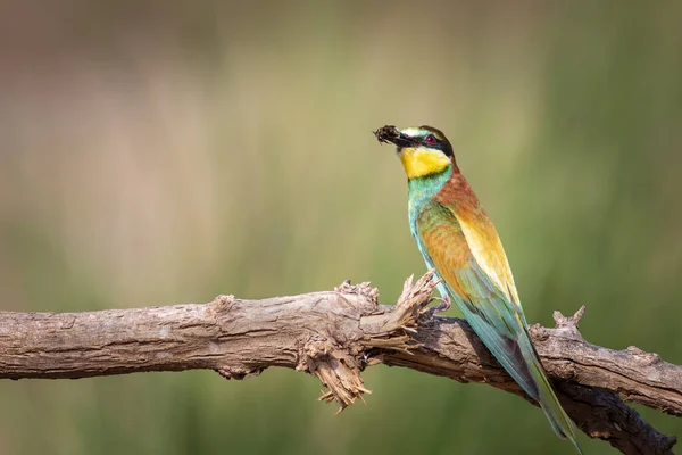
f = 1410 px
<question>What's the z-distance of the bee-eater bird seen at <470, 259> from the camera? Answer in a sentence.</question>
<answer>Relative to the camera, the bee-eater bird seen at <470, 259> sits at a depth of 0.933 m.</answer>
